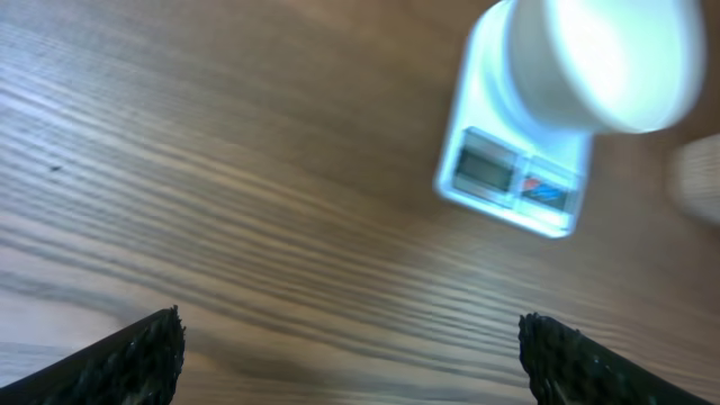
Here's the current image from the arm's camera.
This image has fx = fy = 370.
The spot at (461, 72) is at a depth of 338 mm.
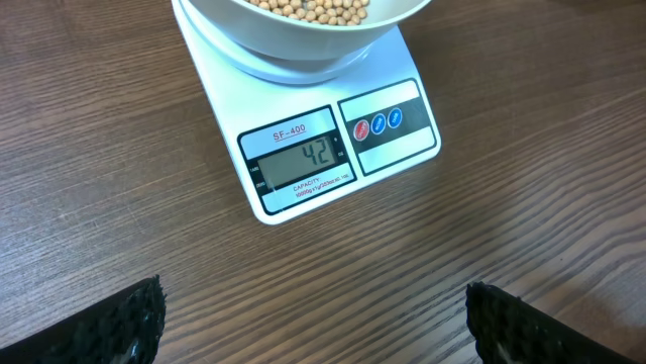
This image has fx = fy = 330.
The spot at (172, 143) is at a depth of 215 mm.
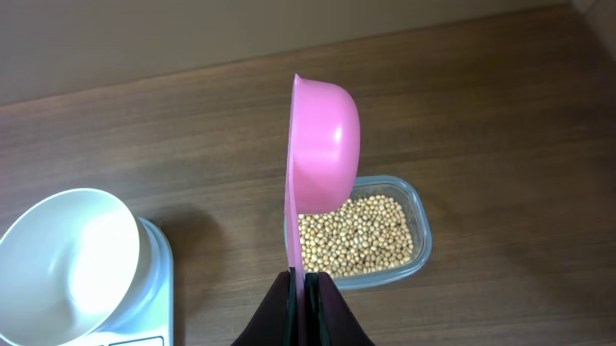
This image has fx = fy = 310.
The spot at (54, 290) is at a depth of 374 mm.
